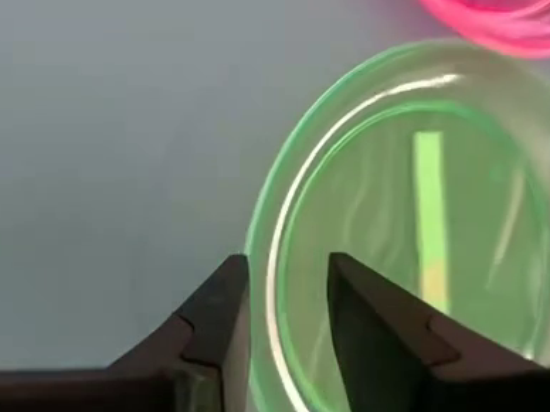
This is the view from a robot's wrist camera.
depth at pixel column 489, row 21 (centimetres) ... 17.2
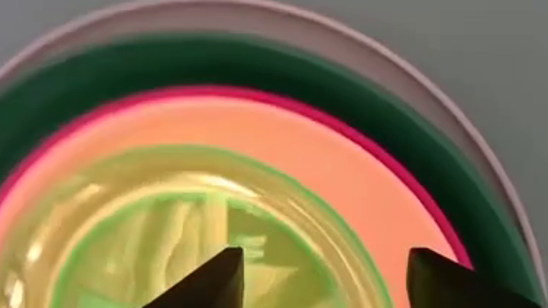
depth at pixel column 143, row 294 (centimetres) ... 16.8
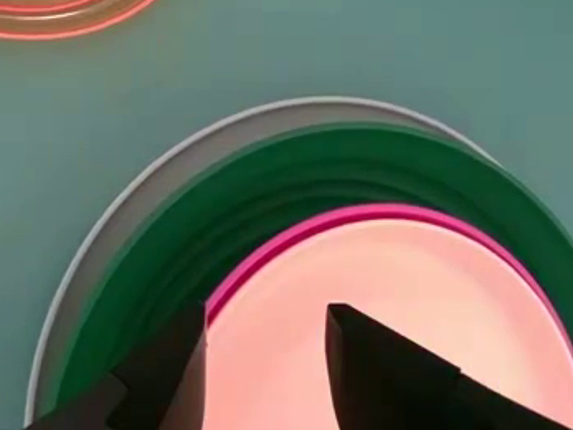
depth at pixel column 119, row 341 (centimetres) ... 16.9
